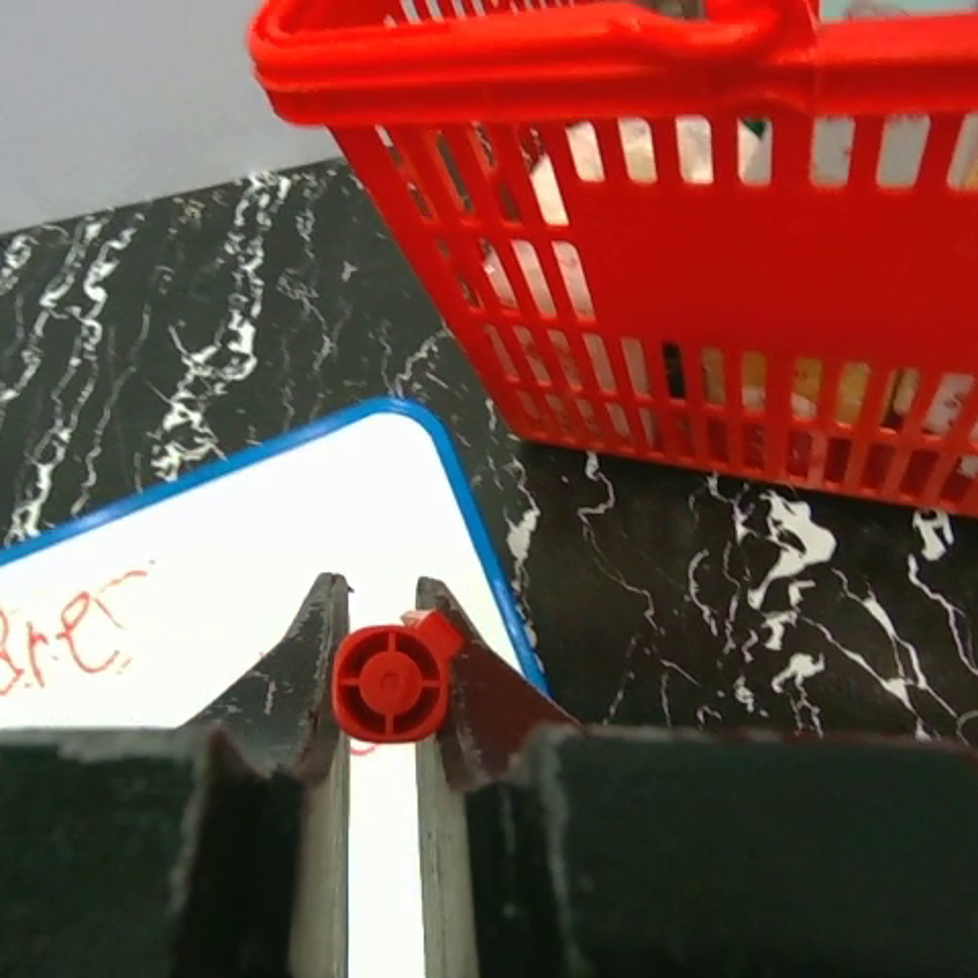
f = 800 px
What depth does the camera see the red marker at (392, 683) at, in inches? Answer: 3.7 inches
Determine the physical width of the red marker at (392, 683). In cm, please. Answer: 1.4 centimeters
